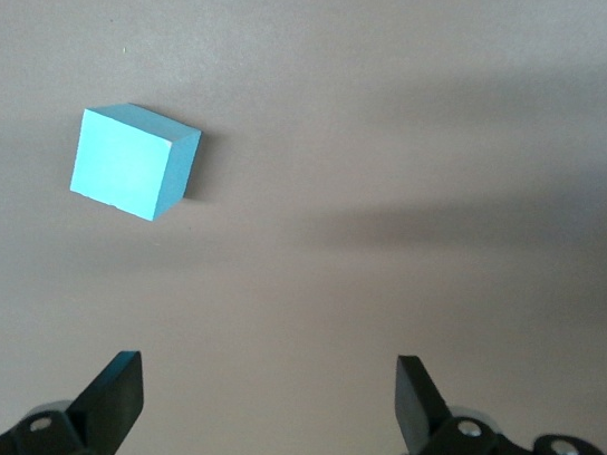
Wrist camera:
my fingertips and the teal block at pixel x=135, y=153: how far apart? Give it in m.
0.186
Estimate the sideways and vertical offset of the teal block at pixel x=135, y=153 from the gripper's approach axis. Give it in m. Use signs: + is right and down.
[-0.097, -0.092]
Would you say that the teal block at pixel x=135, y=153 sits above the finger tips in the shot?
yes
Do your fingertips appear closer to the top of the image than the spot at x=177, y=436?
yes
